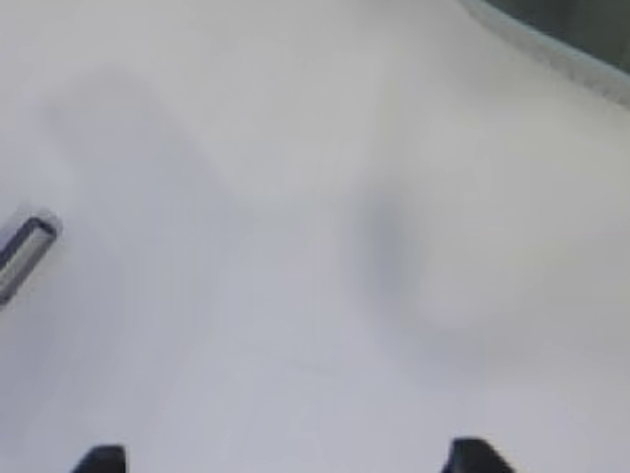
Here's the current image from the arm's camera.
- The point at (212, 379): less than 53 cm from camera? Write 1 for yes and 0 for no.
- 1
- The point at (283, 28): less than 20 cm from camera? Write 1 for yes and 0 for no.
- 0
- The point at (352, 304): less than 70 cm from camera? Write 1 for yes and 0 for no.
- 1
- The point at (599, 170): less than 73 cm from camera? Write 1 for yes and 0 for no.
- 1
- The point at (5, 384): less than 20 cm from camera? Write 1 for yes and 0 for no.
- 0
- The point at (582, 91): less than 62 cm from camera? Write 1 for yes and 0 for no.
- 1
